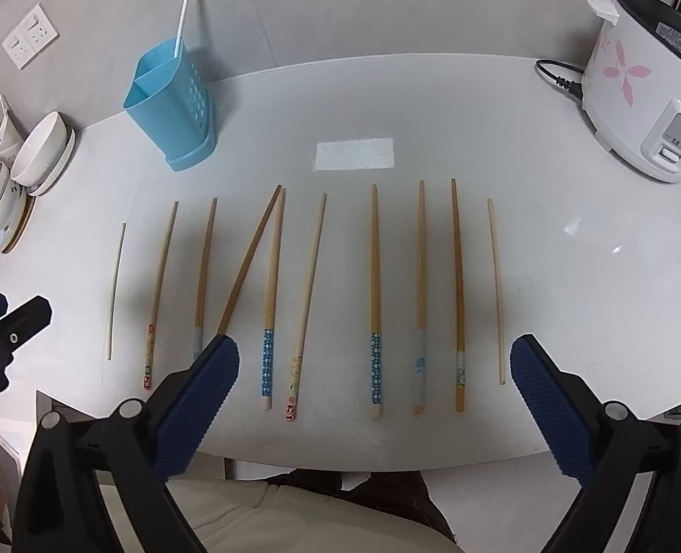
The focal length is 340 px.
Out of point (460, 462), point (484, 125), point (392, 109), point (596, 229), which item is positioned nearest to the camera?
point (460, 462)

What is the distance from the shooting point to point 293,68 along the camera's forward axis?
46.6 cm

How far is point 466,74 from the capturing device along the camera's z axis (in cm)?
40.5

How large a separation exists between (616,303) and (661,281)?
0.286 feet

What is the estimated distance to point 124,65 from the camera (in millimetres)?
425

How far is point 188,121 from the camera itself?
14.58 inches

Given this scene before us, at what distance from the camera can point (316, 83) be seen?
0.443 meters

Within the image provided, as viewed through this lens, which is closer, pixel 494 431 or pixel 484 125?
pixel 494 431

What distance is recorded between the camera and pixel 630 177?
309mm

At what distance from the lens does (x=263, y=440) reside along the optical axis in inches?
11.59

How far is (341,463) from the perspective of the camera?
27.6 centimetres

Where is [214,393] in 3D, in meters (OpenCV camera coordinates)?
(-0.039, 0.036, 0.094)

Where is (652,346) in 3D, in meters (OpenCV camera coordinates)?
(0.338, 0.090, 0.243)

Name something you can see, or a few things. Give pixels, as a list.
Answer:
- white rice cooker [663, 93]

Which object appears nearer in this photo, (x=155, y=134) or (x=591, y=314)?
(x=591, y=314)

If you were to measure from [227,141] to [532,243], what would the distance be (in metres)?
0.416

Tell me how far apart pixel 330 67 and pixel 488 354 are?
1.515 feet

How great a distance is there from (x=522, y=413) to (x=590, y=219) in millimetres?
233
